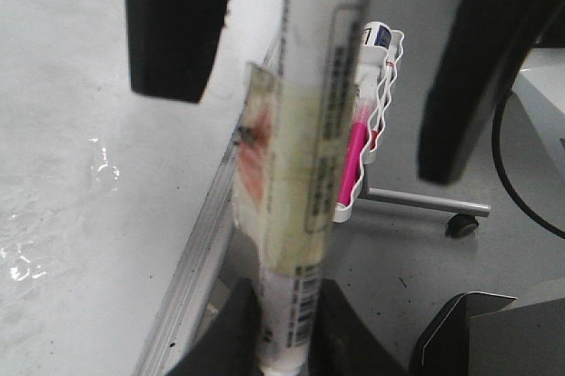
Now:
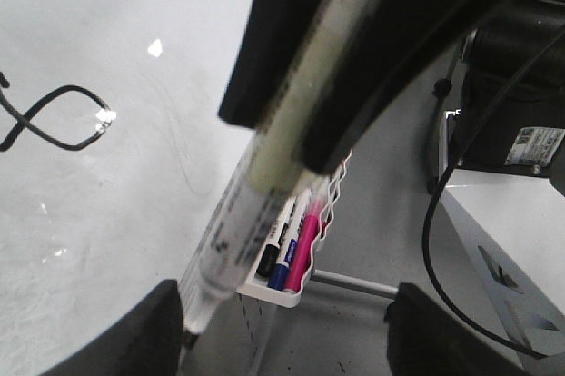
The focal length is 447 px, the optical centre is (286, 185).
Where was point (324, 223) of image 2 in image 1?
[375, 132]
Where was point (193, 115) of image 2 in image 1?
hidden
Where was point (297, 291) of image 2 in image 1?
[347, 204]
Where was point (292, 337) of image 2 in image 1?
[350, 255]
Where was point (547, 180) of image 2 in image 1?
out of view
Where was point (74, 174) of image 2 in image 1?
[65, 77]
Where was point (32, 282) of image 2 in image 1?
[30, 201]
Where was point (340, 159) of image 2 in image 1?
moved
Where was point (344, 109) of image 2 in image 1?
moved
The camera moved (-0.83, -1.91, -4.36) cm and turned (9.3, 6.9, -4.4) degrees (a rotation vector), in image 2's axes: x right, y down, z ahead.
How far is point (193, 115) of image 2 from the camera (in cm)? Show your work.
In image 1: hidden, so can't triangulate
Depth ≈ 31.2 cm
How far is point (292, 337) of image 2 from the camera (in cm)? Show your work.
In image 1: (350, 255)
Lens distortion: small
With the camera's turn undone = (350, 255) rotated by (-9.3, -6.9, 4.4) degrees = (289, 334)
Parallax in x = 289 - 292 = -3 px, too small to triangulate
Depth ≈ 115.9 cm
